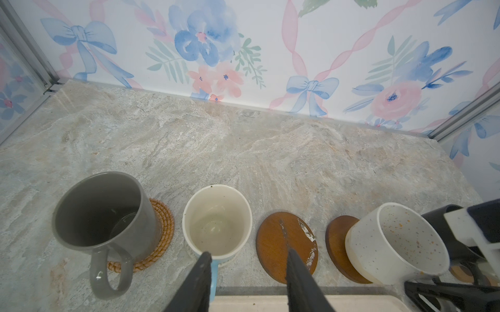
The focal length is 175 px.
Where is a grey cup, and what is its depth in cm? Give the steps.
Pixel: (100, 214)
Edges: (78, 182), (134, 264)
Apparent size = sqrt((134 - 78)^2 + (264 - 182)^2) = 99 px
Real size ≈ 12.0 cm
Distance = focal length * real size / apparent size = 175 * 12.0 / 99 = 21.2 cm
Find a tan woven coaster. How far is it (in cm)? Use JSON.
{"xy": [165, 232], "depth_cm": 28.9}
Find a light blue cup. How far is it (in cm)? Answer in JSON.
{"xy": [216, 221], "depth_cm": 30.2}
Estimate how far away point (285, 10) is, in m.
0.365
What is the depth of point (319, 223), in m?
0.349
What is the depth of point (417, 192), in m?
0.440
